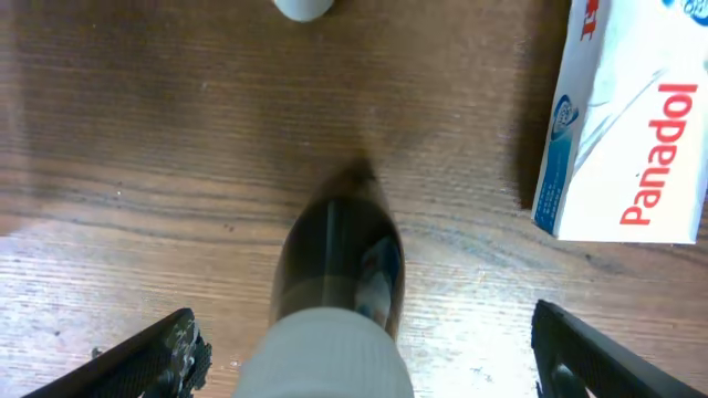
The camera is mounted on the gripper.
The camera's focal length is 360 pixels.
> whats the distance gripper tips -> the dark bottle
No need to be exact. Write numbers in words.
three centimetres
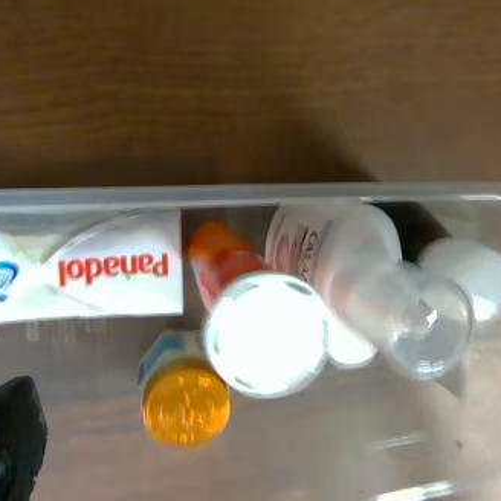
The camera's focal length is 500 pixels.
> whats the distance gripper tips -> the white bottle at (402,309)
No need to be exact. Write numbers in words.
six centimetres
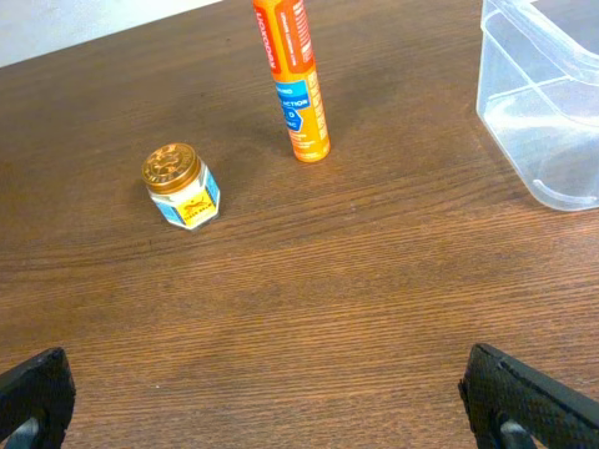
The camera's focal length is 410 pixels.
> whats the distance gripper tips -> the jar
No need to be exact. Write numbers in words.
nineteen centimetres
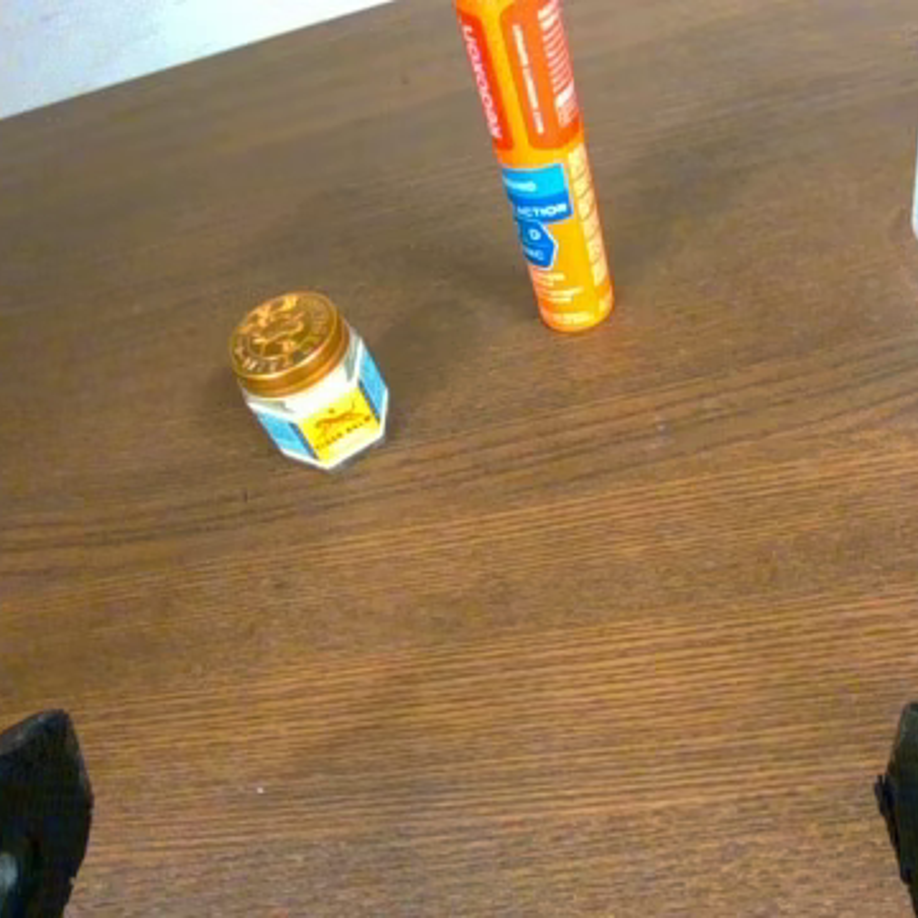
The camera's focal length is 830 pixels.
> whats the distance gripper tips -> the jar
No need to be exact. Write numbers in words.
nineteen centimetres
